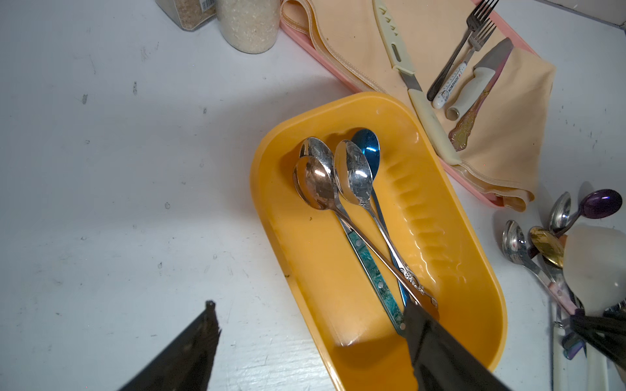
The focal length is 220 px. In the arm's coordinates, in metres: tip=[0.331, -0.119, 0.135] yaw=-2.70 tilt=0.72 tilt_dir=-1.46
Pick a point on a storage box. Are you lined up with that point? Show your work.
Storage box: pixel (304, 271)
Where the gripper would land if lowered straight down: (287, 286)
Gap right in the picture ≈ 0.027 m
Gap up in the picture ≈ 0.001 m
Picture right, in the arm's axes = (cos(yaw), sin(yaw)) = (cos(-2.70), sin(-2.70)) = (-0.904, -0.427)
Picture up, in the arm's axes = (-sin(yaw), cos(yaw)) = (0.427, -0.904)
Move = gap right × picture right + gap up × picture up = 0.027 × (-0.904, -0.427) + 0.001 × (0.427, -0.904) = (-0.024, -0.012) m
Target = tip + move = (0.331, -0.119) + (-0.024, -0.012) = (0.307, -0.131) m
Length of the move = √((-0.024)² + (-0.012)²) = 0.027 m
Lined up (within 0.02 m)? 0.027 ≥ 0.02, so no
